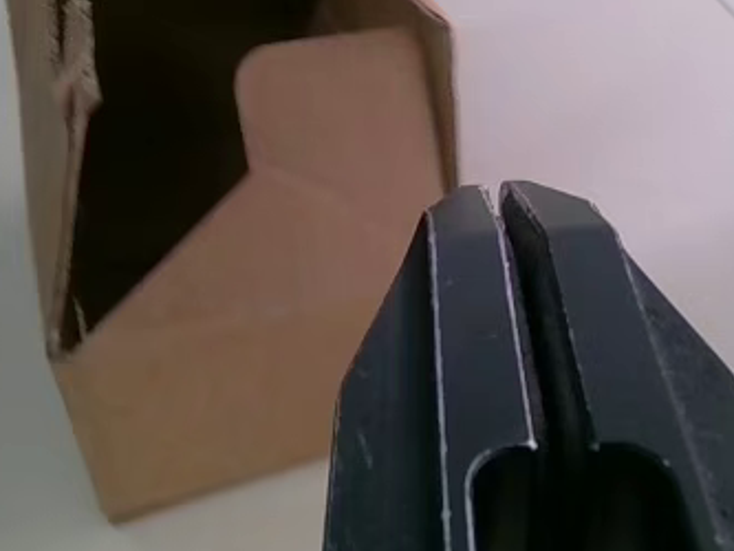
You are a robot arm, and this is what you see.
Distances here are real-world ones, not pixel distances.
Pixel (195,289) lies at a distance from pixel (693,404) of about 9 centimeters.
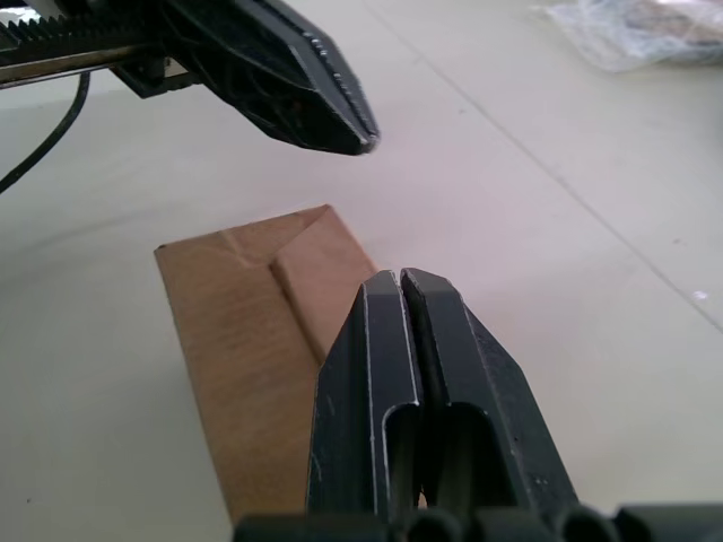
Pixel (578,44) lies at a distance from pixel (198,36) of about 41 centimeters.
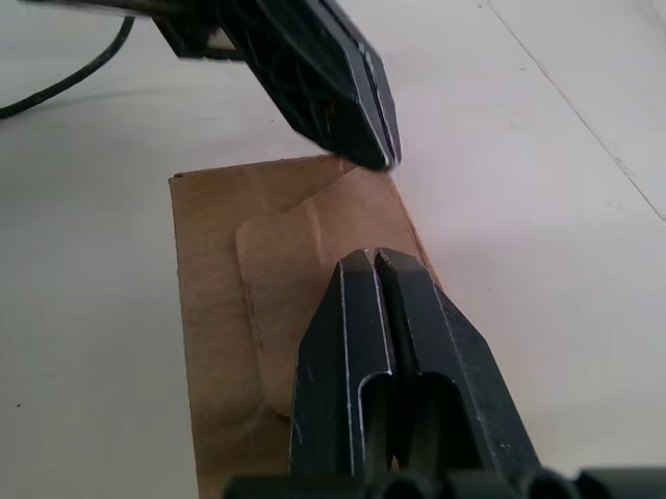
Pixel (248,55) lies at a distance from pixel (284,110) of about 2 centimeters.
